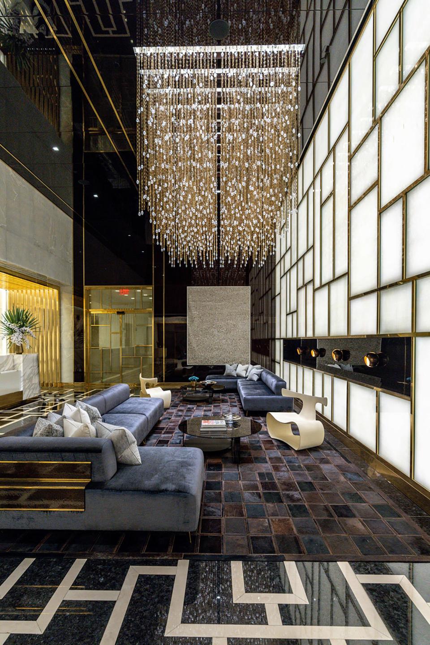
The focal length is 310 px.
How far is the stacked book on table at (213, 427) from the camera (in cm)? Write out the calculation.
Opposite edges: (200, 426), (226, 427)
Actual size ~ 30.7 cm
Apparent size = sqrt((226 - 200)**2 + (427 - 426)**2) = 26 px
Distance = focal length * actual size / apparent size = 310 * 30.7 / 26 = 366.0 cm
